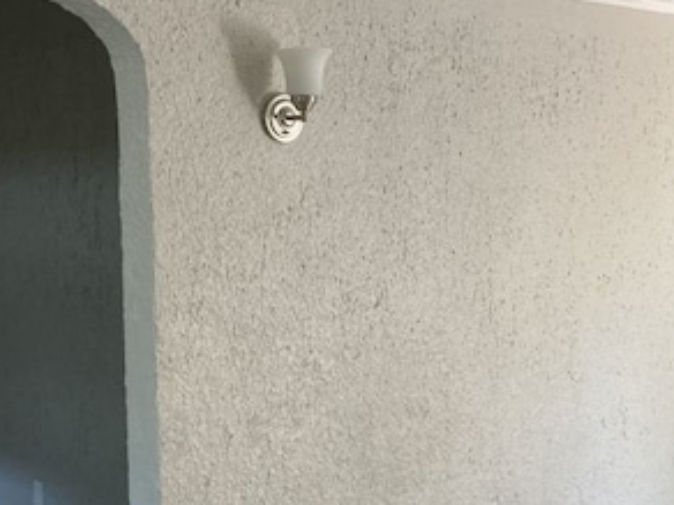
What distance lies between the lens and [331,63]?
3056 mm

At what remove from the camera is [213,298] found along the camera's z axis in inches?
112

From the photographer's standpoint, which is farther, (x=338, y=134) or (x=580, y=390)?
(x=580, y=390)

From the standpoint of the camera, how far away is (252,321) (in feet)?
9.55

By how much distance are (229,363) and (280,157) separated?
0.51 meters

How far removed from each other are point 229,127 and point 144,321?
1.62ft

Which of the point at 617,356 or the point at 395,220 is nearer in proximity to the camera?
the point at 395,220

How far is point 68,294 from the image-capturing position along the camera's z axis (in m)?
4.54

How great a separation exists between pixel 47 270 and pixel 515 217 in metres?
1.99

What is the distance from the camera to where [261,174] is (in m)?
2.92

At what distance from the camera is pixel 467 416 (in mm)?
3401

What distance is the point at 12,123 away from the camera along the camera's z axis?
4.78m

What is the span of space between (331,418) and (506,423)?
674mm

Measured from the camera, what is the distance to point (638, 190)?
3896 millimetres

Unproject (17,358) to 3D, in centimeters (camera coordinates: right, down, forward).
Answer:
(-129, 43, 485)

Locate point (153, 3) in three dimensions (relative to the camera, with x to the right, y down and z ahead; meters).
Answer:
(-0.41, -0.55, 2.71)

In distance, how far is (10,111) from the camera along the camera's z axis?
4787 millimetres

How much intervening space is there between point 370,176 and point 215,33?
0.58 meters

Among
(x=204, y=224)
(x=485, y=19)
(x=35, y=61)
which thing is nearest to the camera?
(x=204, y=224)

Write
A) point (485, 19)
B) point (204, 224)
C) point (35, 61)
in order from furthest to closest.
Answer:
point (35, 61) → point (485, 19) → point (204, 224)

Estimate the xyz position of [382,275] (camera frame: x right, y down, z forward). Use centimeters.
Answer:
(12, 6, 318)

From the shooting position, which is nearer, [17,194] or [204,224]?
[204,224]

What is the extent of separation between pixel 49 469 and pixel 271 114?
7.72 ft
